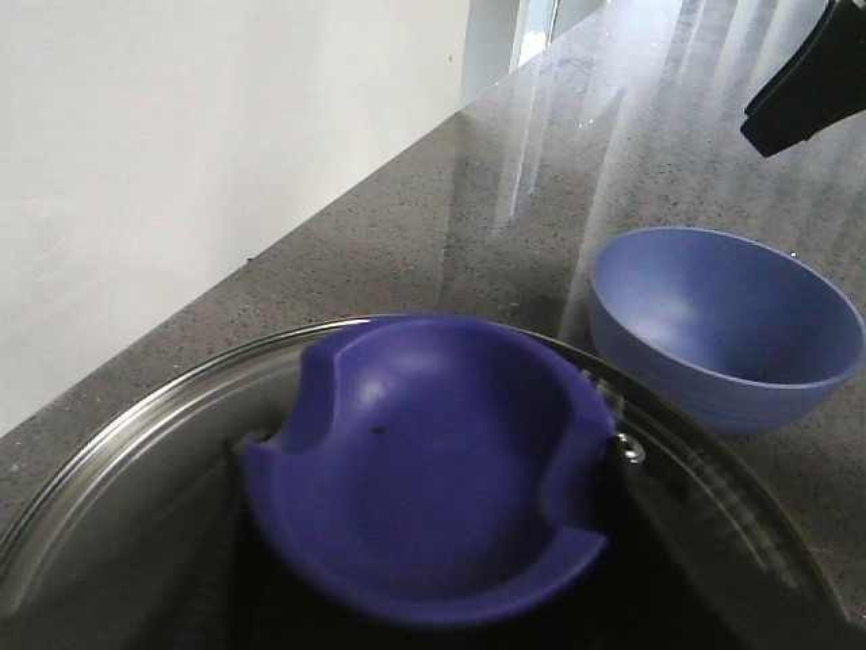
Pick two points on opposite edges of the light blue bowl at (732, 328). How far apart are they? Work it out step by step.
Physical size ≈ 13.9 cm
Edge pixels: (608, 245), (827, 395)
Size in the image = sqrt((827 - 608)^2 + (395 - 245)^2) = 265 px
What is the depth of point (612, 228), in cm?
55.5
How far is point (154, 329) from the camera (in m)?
0.402
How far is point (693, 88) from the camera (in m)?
0.849
